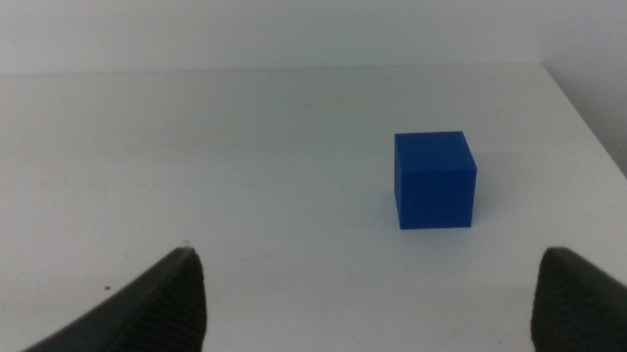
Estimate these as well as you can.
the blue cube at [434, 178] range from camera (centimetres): 35.9
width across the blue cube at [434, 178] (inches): 2.1
